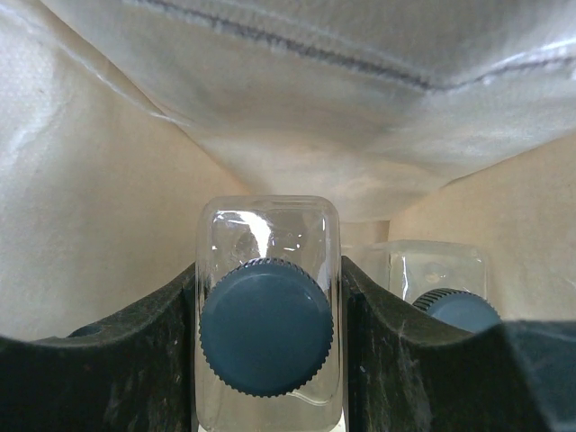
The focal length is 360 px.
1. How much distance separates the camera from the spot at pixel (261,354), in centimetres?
8.7 cm
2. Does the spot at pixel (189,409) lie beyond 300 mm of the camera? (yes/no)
no
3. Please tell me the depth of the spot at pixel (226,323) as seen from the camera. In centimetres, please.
8.8 cm
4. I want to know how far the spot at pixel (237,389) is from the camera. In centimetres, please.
8.5 cm
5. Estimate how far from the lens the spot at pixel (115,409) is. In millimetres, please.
65 mm
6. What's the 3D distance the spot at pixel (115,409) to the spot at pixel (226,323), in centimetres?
3.0 cm
